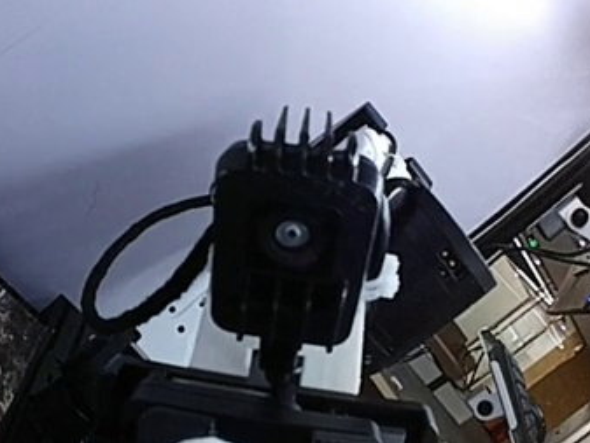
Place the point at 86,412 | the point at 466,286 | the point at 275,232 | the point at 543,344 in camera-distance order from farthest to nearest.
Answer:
the point at 543,344 → the point at 86,412 → the point at 466,286 → the point at 275,232

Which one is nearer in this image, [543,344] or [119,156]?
[119,156]

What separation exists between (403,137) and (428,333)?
47.8cm

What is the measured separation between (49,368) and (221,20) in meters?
0.416

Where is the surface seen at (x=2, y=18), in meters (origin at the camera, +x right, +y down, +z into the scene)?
(-0.318, -0.229, 0.585)

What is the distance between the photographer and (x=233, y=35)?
2.055ft

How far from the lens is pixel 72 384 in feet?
1.570

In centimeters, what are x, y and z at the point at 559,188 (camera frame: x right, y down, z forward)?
(33.8, -4.2, 71.8)

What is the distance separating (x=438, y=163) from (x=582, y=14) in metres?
0.264

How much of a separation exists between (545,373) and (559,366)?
0.162m

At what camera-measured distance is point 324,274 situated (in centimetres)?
14.1

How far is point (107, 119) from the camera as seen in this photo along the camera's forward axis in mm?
643

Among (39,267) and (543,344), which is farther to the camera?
(543,344)

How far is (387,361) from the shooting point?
242mm

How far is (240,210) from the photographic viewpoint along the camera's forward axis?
0.134 meters

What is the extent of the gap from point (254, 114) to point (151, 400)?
53.2 cm

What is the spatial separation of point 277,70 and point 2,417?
1.497 ft

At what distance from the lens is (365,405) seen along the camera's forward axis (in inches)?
6.79

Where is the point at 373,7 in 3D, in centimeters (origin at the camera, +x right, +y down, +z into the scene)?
(9.1, -23.2, 63.2)

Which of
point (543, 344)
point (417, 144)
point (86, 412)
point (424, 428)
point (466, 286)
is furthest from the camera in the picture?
point (543, 344)

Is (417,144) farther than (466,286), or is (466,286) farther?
(417,144)

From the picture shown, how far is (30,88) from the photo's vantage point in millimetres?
618

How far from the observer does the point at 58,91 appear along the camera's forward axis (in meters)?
0.624
